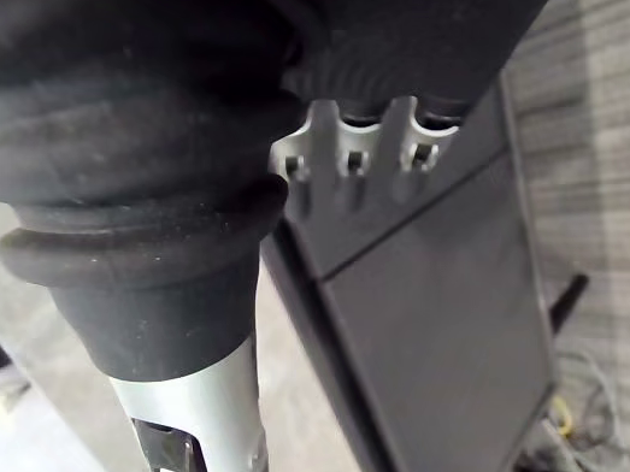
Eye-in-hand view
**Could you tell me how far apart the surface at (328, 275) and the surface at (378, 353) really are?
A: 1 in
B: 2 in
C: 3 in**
C

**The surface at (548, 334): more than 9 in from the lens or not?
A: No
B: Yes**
B

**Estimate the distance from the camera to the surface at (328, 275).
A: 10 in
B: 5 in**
A

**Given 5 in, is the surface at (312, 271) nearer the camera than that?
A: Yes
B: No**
B

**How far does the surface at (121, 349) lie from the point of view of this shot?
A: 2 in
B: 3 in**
A

